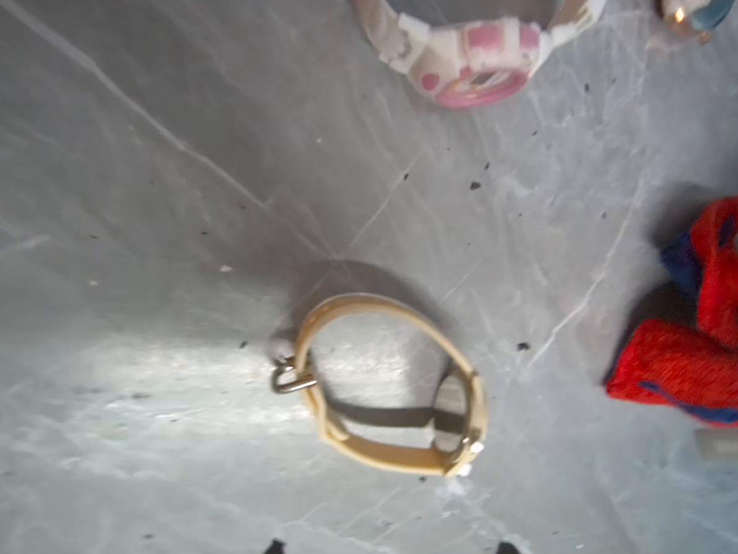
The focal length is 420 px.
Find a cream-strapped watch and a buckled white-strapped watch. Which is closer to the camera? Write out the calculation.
Cream-strapped watch: at (441, 459), depth ≈ 16.7 cm
Buckled white-strapped watch: at (471, 63), depth ≈ 10.5 cm
Compare the depths: 10.5 < 16.7
Answer: buckled white-strapped watch
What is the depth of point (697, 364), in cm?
16.4
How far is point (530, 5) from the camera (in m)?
0.133
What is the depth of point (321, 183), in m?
0.132
